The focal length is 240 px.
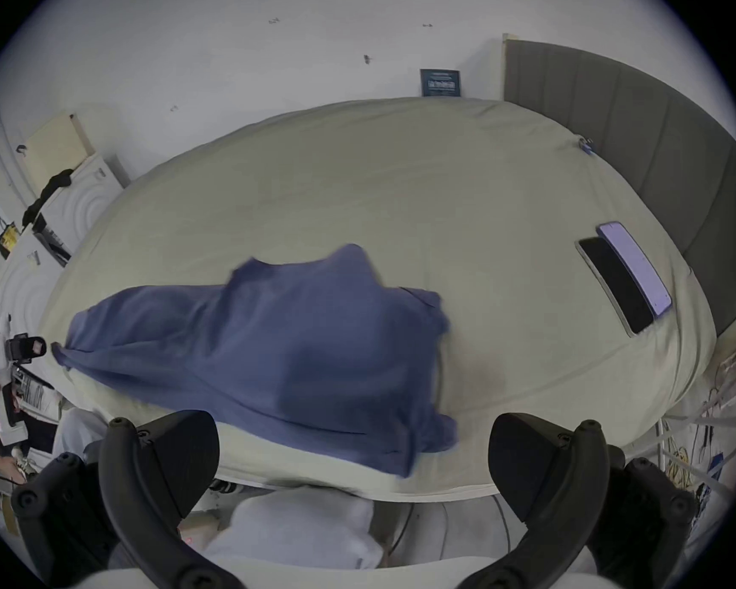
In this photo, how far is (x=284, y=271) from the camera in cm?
25.2

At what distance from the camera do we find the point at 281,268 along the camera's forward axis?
257mm

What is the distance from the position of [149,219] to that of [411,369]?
0.70 metres

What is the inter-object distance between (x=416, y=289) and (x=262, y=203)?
0.932ft

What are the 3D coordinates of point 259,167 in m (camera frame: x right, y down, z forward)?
(-0.232, -0.278, 0.444)

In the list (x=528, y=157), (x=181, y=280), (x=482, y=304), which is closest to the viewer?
(x=482, y=304)

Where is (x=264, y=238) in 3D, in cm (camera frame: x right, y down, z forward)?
(-13.6, -7.6, 29.7)

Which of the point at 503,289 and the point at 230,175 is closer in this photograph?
the point at 503,289

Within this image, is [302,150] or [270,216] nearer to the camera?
[270,216]

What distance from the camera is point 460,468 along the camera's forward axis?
0.14 metres

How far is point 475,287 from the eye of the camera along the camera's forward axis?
225 millimetres

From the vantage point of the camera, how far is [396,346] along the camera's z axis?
7.44 inches

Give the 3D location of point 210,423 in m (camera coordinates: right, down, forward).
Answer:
(-0.059, 0.049, 0.070)

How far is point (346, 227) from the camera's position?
290 millimetres

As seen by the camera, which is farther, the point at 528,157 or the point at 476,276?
the point at 528,157

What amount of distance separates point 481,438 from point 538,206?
0.31m

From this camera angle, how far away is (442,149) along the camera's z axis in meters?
0.39

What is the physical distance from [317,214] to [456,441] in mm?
302

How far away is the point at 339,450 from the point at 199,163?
2.910ft

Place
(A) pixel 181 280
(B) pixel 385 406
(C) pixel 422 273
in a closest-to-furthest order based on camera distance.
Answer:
(B) pixel 385 406 → (C) pixel 422 273 → (A) pixel 181 280

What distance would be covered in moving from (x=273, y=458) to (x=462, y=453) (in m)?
0.15

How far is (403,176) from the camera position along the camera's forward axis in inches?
13.44

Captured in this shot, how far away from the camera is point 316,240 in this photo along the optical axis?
283 mm
